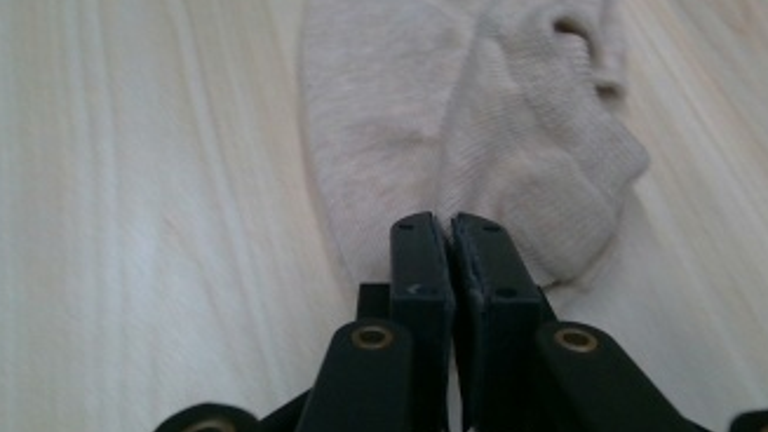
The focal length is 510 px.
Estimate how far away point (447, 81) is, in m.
0.126
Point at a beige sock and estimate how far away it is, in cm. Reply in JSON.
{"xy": [466, 38], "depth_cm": 13.3}
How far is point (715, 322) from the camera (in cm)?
11.7
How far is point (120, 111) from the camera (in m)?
0.132
